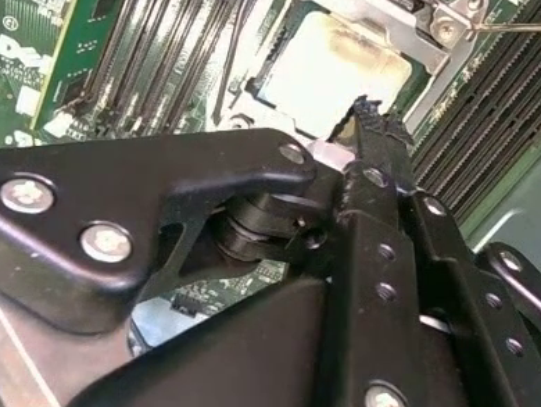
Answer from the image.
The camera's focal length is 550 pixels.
The distance from the camera to the point at (477, 350) is 0.080 metres.
The distance from the camera to the point at (92, 363) is 0.068 metres.
The distance from the camera to the point at (150, 179) is 0.086 metres.
The distance from the camera to the point at (318, 167) is 0.122 metres.
The distance from the camera to the point at (83, 167) is 0.082 metres.
The distance from the camera to the point at (126, 186) is 0.082 metres.
The z-distance from the camera to the point at (333, 39) is 0.186 metres.
